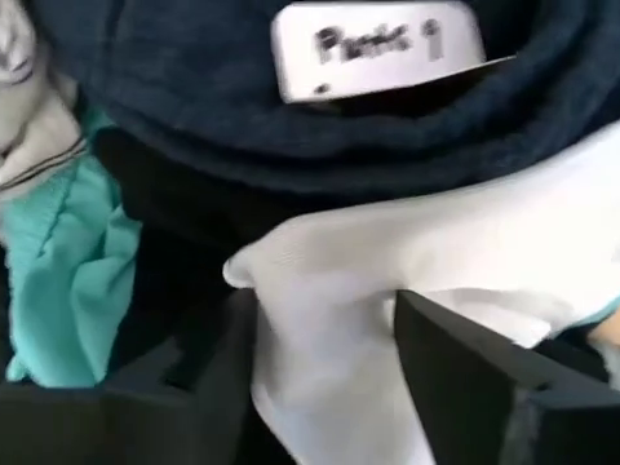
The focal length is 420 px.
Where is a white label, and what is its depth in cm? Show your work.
Location: (354, 49)
Endpoints: (274, 52), (482, 50)
Apparent size = √((482 - 274)² + (52 - 50)²) = 208 px
Real size ≈ 4.6 cm
Distance from the camera = focal length · real size / apparent size = 420 · 4.6 / 208 = 9.3 cm
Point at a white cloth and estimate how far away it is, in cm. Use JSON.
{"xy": [523, 247], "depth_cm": 11.3}
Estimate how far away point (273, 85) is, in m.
0.094
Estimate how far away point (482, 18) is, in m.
0.094
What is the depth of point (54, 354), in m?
0.114
